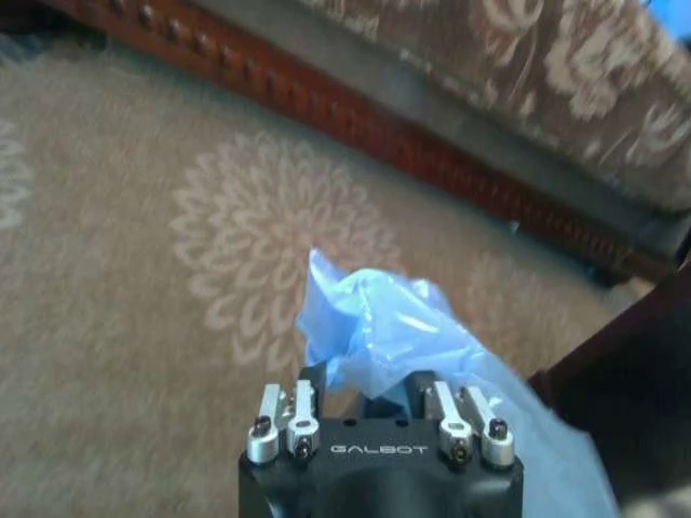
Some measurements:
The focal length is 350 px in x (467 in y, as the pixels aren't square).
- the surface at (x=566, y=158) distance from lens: 712 millimetres
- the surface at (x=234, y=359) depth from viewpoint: 477 millimetres
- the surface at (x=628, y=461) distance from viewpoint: 529 millimetres
